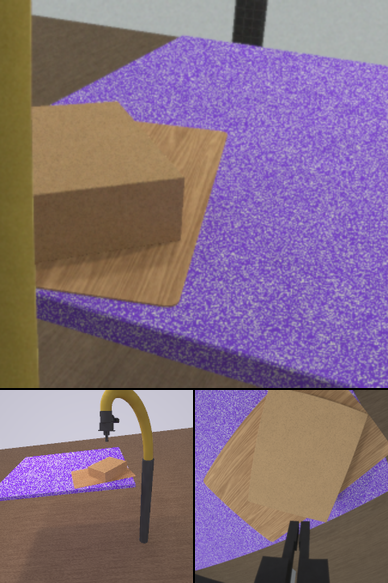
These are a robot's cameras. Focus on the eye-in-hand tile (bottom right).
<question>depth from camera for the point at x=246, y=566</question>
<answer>approx. 2025 millimetres</answer>
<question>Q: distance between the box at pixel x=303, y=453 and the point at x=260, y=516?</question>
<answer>approx. 236 millimetres</answer>
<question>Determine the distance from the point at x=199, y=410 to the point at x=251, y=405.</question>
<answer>approx. 149 millimetres</answer>
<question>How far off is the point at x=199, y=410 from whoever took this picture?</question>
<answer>approx. 323 millimetres</answer>
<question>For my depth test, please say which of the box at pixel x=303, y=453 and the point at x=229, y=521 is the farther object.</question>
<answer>the point at x=229, y=521</answer>
